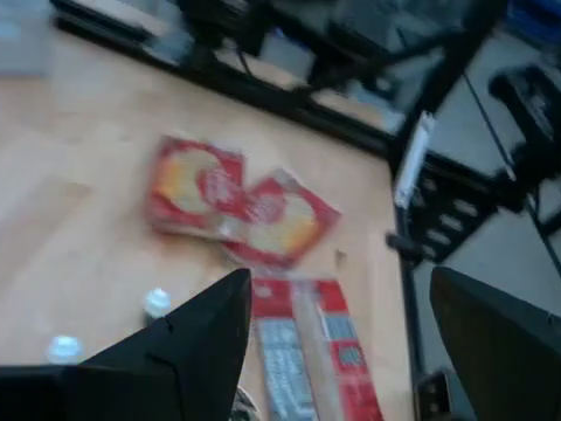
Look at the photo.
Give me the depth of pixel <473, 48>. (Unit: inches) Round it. 20 in
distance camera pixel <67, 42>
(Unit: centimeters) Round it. 58 cm
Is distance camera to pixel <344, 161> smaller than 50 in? yep
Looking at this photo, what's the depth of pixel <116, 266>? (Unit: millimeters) 360 mm
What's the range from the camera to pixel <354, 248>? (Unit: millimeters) 483 mm
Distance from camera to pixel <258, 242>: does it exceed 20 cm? yep
